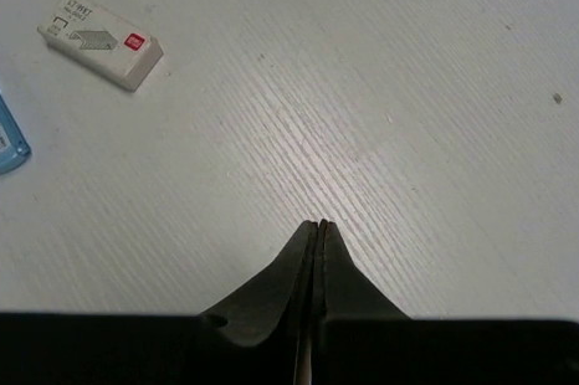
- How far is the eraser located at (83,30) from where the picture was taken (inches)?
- 10.1 inches
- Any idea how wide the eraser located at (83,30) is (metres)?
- 0.032 metres
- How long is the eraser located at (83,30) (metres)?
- 0.057 metres
